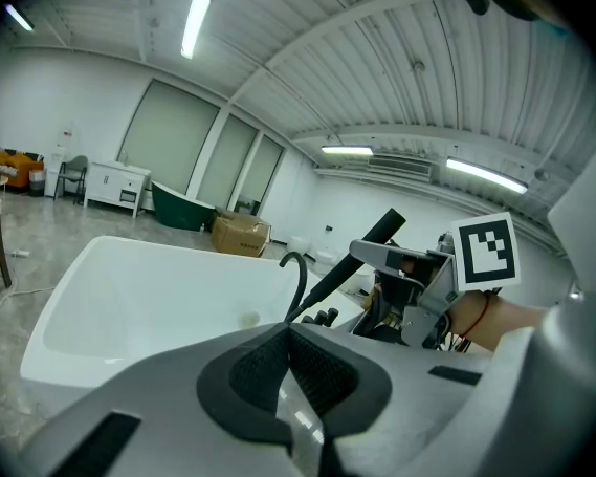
Between the surface at column 241, row 161 and the surface at column 250, row 260, which is further from where the shot was taken?
Answer: The surface at column 241, row 161 is farther.
How far apart, point to point, are the surface at column 357, row 177 and the surface at column 321, row 101?
Answer: Estimated: 6.8 ft.
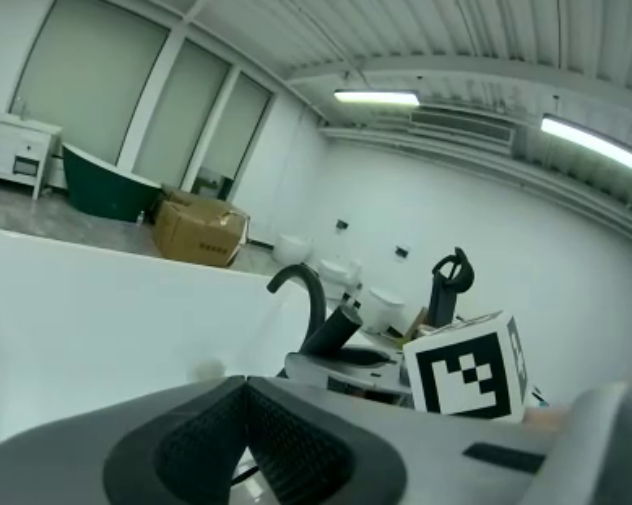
Between the surface at column 255, row 294 and the surface at column 416, row 197, which is further from where the shot was taken?
Answer: The surface at column 416, row 197 is farther.
How far apart, point to point, are the surface at column 177, row 364 and the surface at column 202, row 335?
Answer: Estimated: 0.5 ft.
